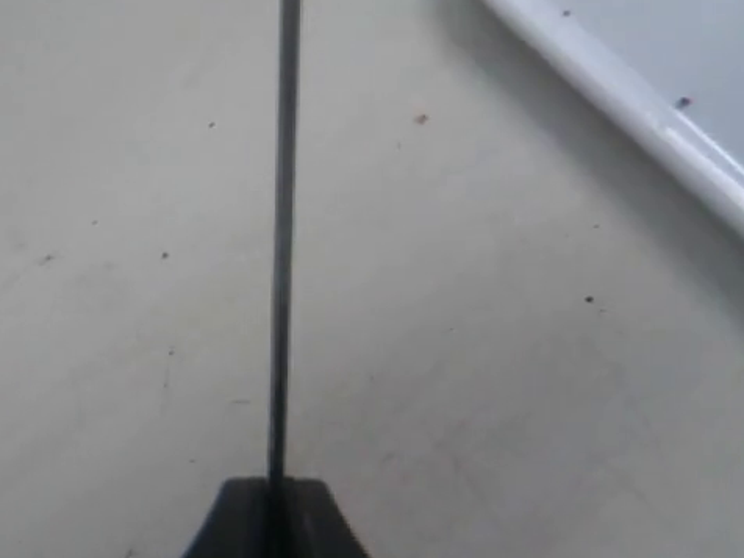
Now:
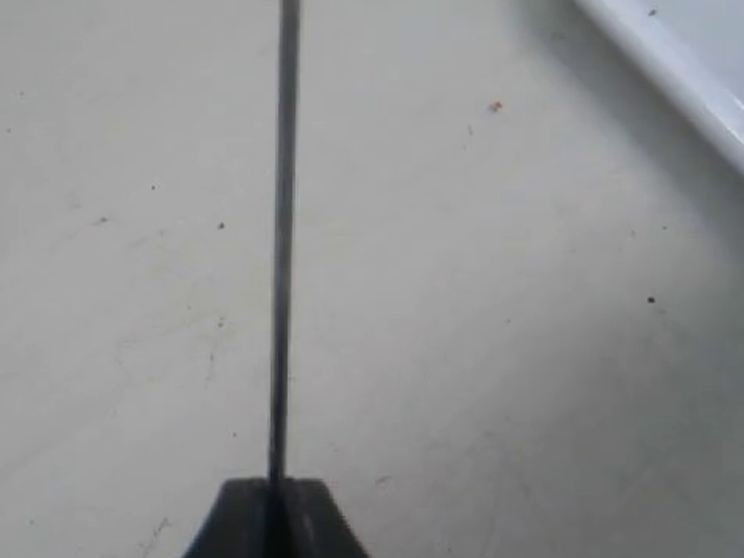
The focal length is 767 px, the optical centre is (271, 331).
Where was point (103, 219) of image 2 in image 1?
[48, 258]
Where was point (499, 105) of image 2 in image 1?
[425, 117]
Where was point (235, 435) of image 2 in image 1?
[193, 463]
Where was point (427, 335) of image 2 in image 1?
[373, 349]
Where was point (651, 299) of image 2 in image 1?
[589, 299]
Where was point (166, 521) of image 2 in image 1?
[131, 554]
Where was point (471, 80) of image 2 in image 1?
[398, 94]
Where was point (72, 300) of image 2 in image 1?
[23, 341]
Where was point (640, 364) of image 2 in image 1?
[581, 363]
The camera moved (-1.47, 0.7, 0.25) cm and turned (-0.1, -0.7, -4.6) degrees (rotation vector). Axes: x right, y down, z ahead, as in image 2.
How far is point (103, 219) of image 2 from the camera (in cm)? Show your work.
Match in image 1: (48, 258)
Lens distortion: small
Corrected for the turn = (48, 258) rotated by (0.1, 0.7, 4.6) degrees = (65, 240)
Parallax in x = 65 − 103 = -38 px
Pixels from centre = 65 − 271 = -206 px
Depth = (focal length × move right − pixels from centre × move ahead) ÷ parallax = (767 × (-1.47) − (-206) × 0.25) ÷ (-38) = (-1127.49 − (-51.5)) ÷ (-38) = -1075.99 ÷ (-38) = 28.3 cm
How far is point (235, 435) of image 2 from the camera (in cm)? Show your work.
Match in image 1: (193, 463)
Lens distortion: small
Corrected for the turn = (193, 463) rotated by (0.1, 0.7, 4.6) degrees = (192, 455)
Parallax in x = 192 − 235 = -43 px
Pixels from centre = 192 − 271 = -79 px
Depth = (focal length × move right − pixels from centre × move ahead) ÷ parallax = (767 × (-1.47) − (-79) × 0.25) ÷ (-43) = (-1127.49 − (-19.75)) ÷ (-43) = -1107.74 ÷ (-43) = 25.8 cm
